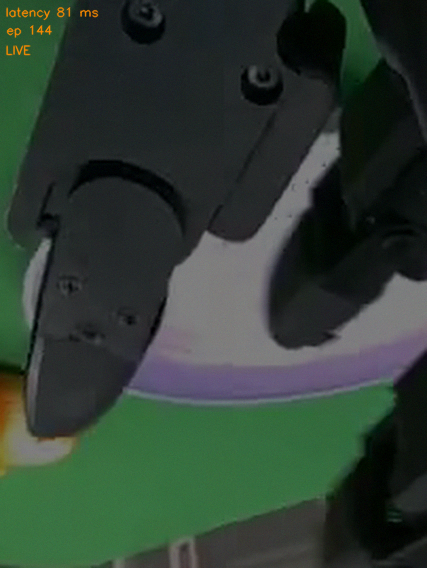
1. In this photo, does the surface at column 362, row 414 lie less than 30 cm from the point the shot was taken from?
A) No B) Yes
A
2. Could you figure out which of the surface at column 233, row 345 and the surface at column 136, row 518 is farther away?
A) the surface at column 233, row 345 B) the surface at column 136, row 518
B
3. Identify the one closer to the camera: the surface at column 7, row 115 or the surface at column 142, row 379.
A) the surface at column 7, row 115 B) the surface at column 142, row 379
A
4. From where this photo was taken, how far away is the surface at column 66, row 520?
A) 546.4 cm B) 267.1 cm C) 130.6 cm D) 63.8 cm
D
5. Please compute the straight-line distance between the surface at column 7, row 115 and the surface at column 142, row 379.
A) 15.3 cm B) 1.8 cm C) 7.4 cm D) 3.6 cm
A
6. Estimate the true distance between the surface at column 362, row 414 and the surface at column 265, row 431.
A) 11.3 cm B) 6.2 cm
B
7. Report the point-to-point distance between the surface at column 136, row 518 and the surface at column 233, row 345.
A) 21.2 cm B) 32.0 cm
B
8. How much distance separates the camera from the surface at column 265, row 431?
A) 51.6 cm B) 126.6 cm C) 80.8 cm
A
